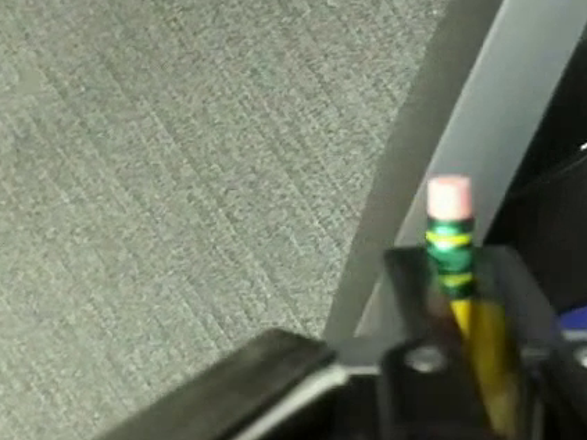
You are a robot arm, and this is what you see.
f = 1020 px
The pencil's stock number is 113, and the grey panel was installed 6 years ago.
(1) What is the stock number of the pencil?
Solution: The pencil's stock number is 113.
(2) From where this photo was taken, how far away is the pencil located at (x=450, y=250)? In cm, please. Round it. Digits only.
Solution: 16
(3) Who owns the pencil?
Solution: I can't tell from the photo who owns the pencil.
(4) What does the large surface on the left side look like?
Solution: A grey, speckled, fabric-like surface
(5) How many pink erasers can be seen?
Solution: There is one pink eraser.
